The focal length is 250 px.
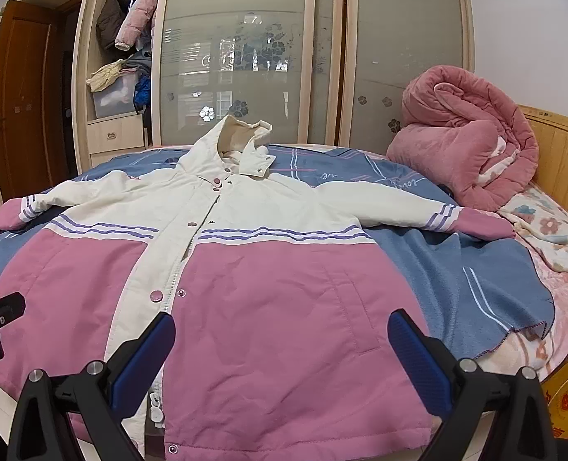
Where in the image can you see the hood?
(241, 141)

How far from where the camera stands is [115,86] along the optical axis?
1.063 metres

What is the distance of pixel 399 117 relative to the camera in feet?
3.944

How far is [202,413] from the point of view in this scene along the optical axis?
0.166 metres

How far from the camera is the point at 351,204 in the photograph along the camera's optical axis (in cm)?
44.0

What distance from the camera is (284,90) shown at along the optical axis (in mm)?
1126

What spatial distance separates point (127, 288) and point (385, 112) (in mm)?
1385

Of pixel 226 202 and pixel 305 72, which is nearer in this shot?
pixel 226 202

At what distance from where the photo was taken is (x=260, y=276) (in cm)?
26.6

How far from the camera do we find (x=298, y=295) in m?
0.247

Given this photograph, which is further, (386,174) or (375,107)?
(375,107)

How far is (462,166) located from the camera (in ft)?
2.073

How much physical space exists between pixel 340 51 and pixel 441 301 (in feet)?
4.229

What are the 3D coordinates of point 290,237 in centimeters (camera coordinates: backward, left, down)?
(-33.9, -0.8, 1.0)

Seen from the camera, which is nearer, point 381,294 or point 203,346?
point 203,346

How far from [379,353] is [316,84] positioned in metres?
1.270

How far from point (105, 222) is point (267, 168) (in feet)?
1.199

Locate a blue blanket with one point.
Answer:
[452, 285]

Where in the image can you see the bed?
[567,313]

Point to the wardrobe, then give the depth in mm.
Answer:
(244, 53), 1022 mm

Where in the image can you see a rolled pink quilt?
(468,152)

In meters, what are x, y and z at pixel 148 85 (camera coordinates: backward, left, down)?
(-1.053, 0.718, -0.783)
